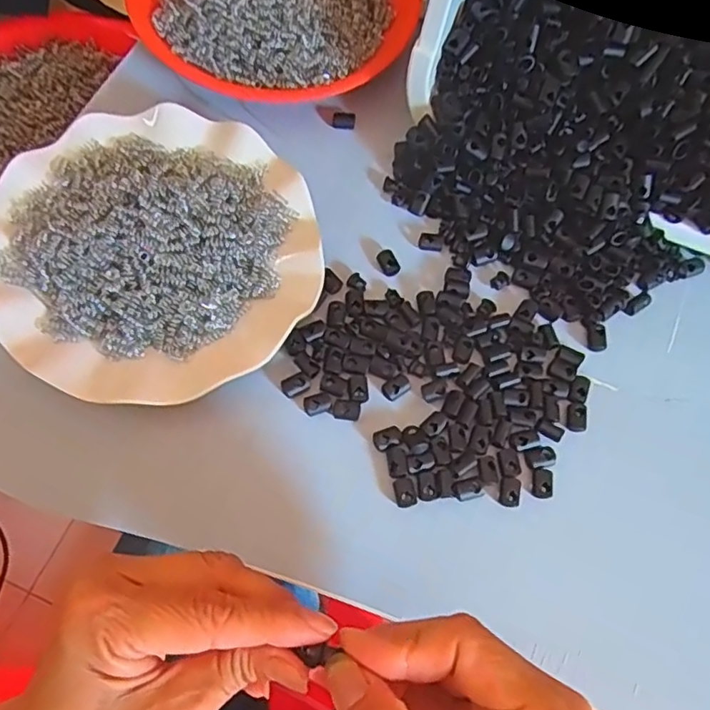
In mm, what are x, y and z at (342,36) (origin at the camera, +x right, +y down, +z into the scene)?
(-9, -210, 379)

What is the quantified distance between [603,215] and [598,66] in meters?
0.082

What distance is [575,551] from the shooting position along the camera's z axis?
1.894 ft

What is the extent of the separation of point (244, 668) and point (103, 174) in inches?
10.63

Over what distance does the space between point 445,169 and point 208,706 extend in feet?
0.986

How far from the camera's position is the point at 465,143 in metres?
0.344

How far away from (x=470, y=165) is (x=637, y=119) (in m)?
0.094

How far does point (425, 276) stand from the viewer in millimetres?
347

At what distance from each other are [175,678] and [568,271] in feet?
0.960

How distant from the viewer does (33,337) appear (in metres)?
0.294

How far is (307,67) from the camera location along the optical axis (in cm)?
36.8

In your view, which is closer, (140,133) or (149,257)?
(149,257)

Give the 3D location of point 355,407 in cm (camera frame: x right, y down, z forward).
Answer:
(0.0, 3.0, 31.4)

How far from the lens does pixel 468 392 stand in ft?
1.045

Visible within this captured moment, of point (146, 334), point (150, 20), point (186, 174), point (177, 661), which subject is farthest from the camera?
point (150, 20)

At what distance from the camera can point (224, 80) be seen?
36.7cm

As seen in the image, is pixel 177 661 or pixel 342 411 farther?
pixel 342 411

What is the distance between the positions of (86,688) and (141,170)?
263 mm

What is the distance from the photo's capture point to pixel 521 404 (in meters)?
0.319

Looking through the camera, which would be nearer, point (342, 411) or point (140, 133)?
point (342, 411)

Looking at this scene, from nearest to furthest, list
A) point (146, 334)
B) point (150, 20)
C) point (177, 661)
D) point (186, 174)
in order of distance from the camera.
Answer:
point (177, 661) < point (146, 334) < point (186, 174) < point (150, 20)

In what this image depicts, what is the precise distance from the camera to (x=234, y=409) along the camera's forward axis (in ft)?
0.983

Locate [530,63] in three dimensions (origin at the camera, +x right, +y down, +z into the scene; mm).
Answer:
(98, -164, 328)
